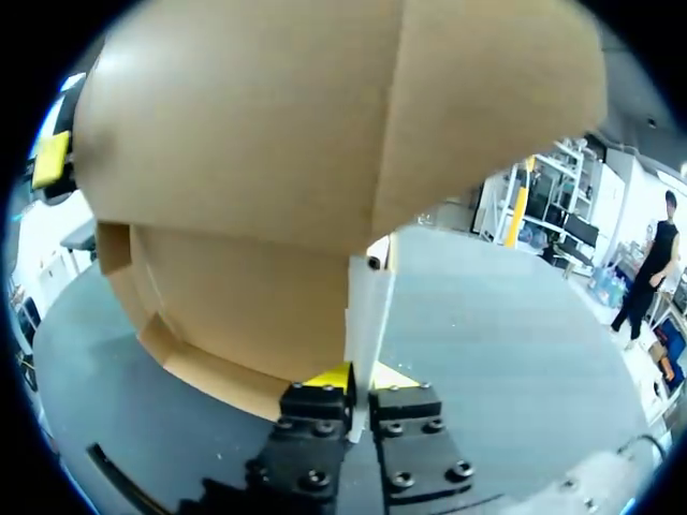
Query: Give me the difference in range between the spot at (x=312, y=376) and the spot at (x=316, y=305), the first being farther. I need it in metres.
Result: 0.039
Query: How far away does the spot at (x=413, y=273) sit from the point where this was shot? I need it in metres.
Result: 0.345
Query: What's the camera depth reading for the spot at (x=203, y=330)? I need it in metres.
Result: 0.148
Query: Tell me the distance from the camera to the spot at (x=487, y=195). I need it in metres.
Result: 2.774
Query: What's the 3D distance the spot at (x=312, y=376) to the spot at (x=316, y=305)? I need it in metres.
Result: 0.071
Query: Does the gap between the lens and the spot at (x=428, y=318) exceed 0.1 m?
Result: yes
